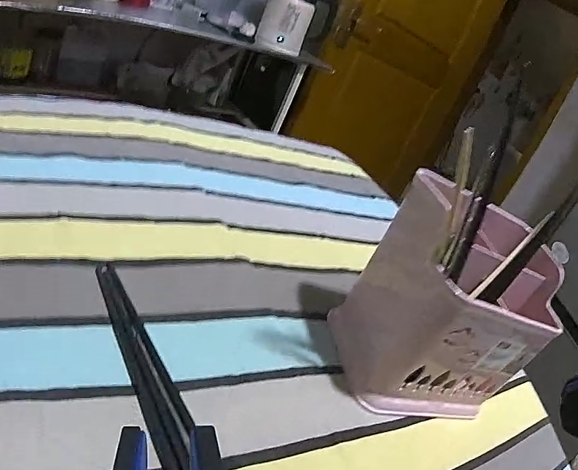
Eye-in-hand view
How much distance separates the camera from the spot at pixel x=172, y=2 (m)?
about 1.384m
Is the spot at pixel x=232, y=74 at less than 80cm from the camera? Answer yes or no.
no
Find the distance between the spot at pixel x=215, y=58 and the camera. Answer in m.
about 1.516m
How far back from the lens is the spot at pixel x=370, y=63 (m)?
about 1.602m
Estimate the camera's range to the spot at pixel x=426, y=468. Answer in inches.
about 10.8in
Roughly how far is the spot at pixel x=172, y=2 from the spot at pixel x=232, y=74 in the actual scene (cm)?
about 36.9cm
